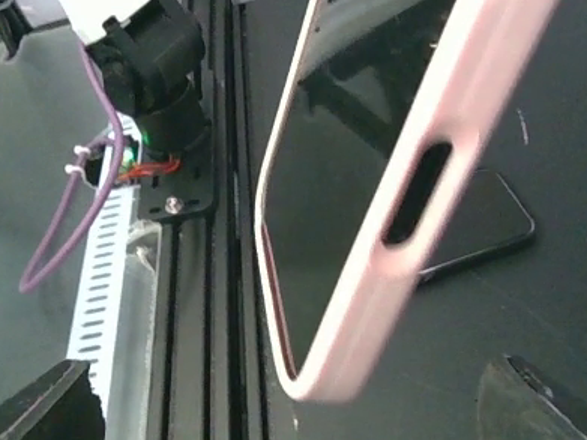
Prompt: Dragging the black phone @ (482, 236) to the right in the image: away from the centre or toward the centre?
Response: away from the centre

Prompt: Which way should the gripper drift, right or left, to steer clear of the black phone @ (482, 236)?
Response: left

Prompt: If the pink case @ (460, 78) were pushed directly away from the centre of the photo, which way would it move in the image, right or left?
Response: right

